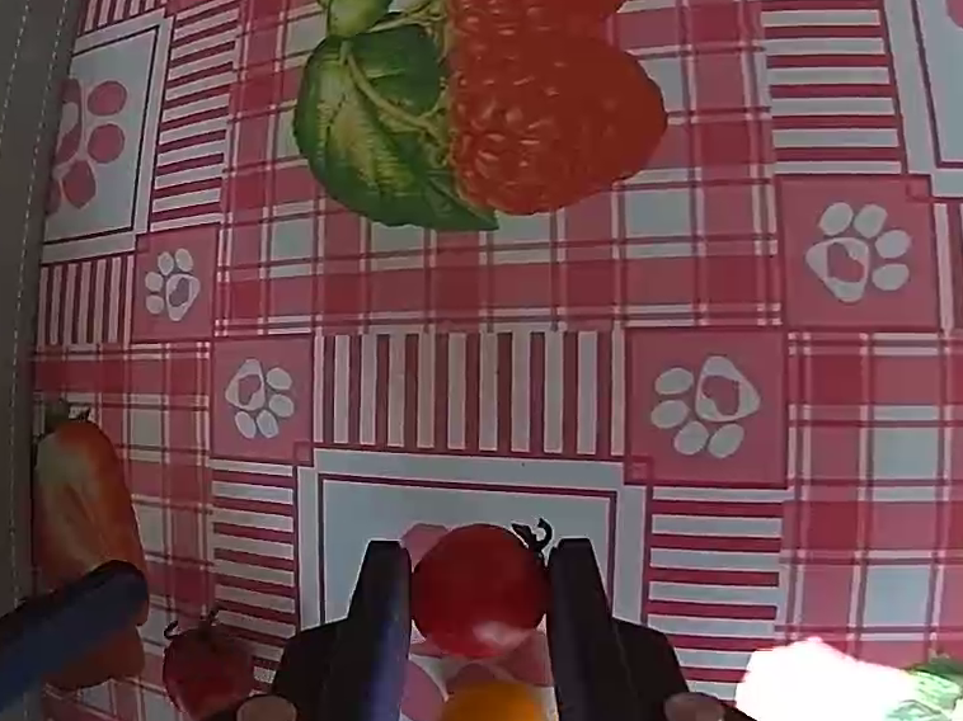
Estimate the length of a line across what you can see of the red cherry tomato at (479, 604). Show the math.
Real size ≈ 2.2 cm
Edge pixels: (479, 523), (479, 659)
Size in pixels = 659 − 523 = 136 px
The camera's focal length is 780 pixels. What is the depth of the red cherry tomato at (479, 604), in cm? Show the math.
Distance = focal length × real size ÷ size in pixels = 780 × 2.2 ÷ 136 = 12.6 cm
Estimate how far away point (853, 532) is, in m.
0.126
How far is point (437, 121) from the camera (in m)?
0.160
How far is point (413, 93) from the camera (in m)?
0.162
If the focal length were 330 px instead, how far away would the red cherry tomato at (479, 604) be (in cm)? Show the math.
Distance = focal length × real size ÷ size in pixels = 330 × 2.2 ÷ 136 = 5.3 cm
